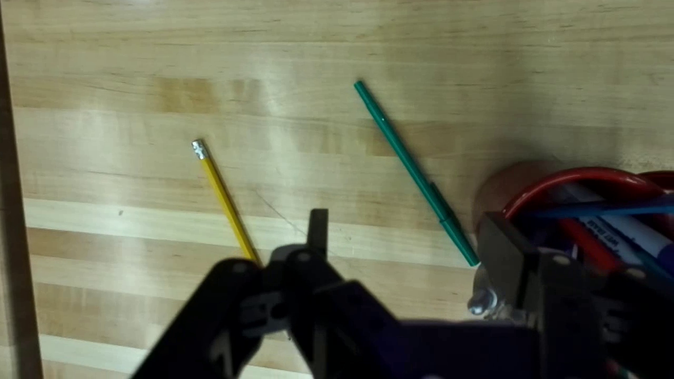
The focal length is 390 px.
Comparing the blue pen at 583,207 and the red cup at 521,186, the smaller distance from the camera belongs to the blue pen.
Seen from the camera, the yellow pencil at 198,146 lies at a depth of 29.8 cm.
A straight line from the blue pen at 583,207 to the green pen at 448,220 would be 9.0 cm long.
